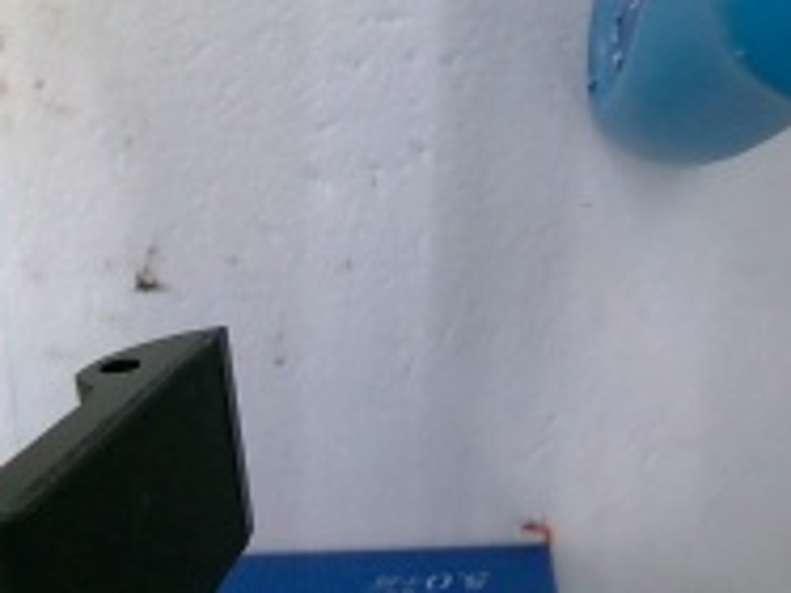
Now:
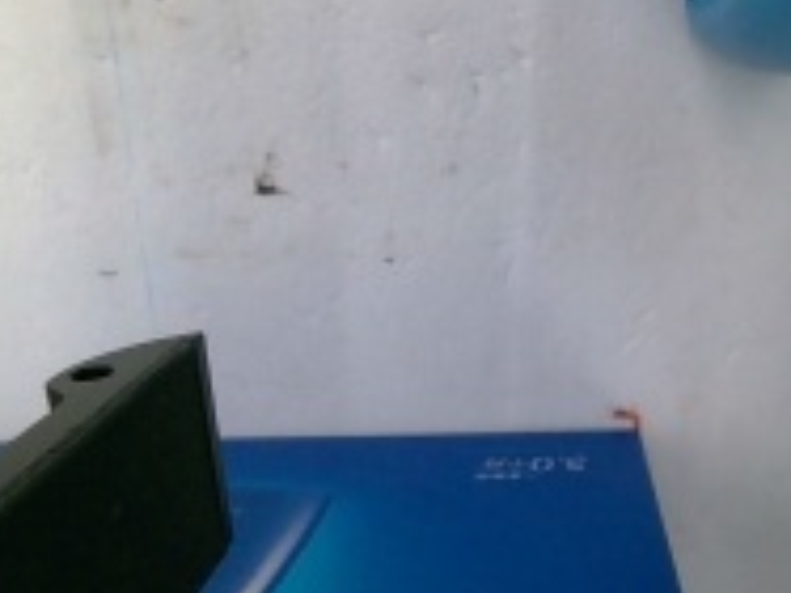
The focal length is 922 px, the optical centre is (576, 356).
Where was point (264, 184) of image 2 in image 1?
[145, 280]
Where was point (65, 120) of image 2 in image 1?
out of view
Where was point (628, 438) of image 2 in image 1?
[537, 553]
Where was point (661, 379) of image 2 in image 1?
[574, 487]
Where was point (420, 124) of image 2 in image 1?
[315, 218]
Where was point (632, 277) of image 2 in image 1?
[540, 379]
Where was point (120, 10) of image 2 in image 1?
out of view
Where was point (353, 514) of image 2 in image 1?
out of view
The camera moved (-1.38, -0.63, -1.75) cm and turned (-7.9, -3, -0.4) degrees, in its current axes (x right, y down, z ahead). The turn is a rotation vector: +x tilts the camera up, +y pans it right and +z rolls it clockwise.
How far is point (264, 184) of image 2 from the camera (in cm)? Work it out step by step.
In image 1: (145, 280)
Lens distortion: small
Without the rotation = (145, 280) rotated by (7.9, 3, 0.4) degrees = (195, 150)
Disparity in x = 195 - 264 = -69 px
Pixels from centre = 195 - 576 = -381 px
Depth = (focal length · move right - pixels from centre · move ahead) / disparity = (922 · (-1.38) - (-381) · (-1.75)) / (-69) = (-1272.36 - 666.75) / (-69) = -1939.11 / (-69) = 28.1 cm
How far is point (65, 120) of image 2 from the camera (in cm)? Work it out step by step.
In image 1: out of view, so can't triangulate
Depth by eye ≈ 27.2 cm
